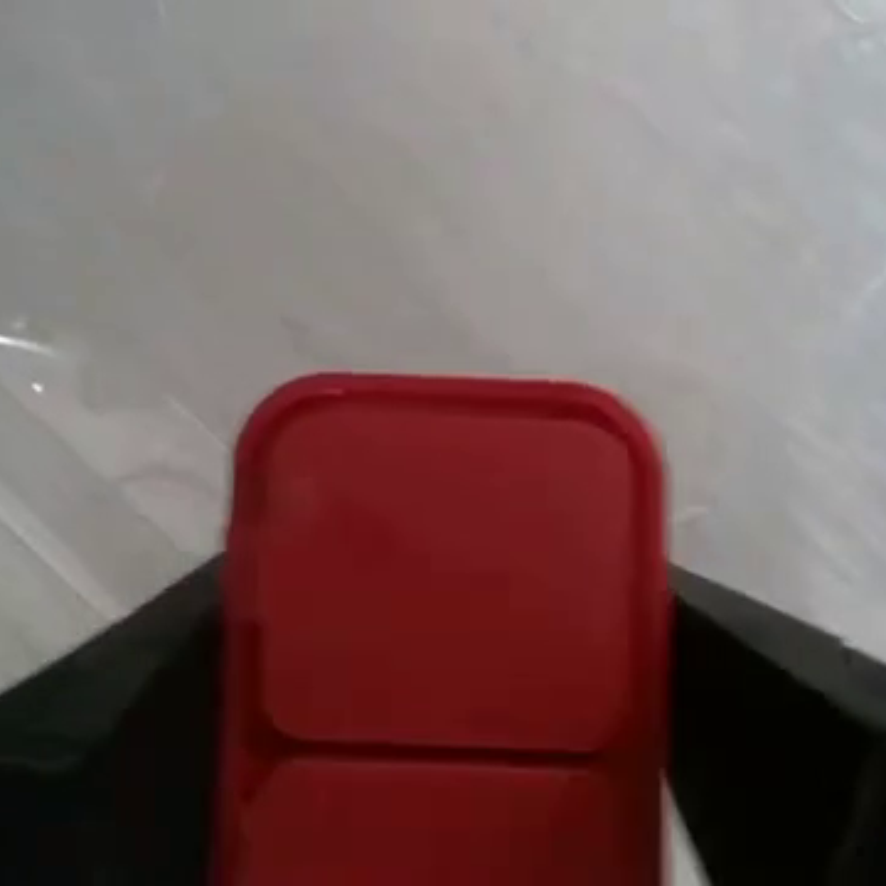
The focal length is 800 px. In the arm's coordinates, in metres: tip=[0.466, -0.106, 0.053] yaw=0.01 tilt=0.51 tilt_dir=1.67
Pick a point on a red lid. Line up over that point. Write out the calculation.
Red lid: at (444, 567)
Where the gripper would land: (438, 582)
Gap right in the picture ≈ 0.000 m
Gap up in the picture ≈ 0.002 m
Picture right, in the arm's axes = (cos(yaw), sin(yaw)) = (cos(0.01), sin(0.01)) = (1.000, 0.010)
Picture up, in the arm's axes = (-sin(yaw), cos(yaw)) = (-0.010, 1.000)
Move = gap right * picture right + gap up * picture up = 0.000 * (1.000, 0.010) + 0.002 * (-0.010, 1.000) = (0.000, 0.002) m
New position = tip + move = (0.466, -0.106) + (0.000, 0.002) = (0.466, -0.104) m
Length of the move = sqrt(0.000^2 + 0.002^2) = 0.002 m
Already lined up (within 0.02 m)? 0.002 < 0.02, so yes
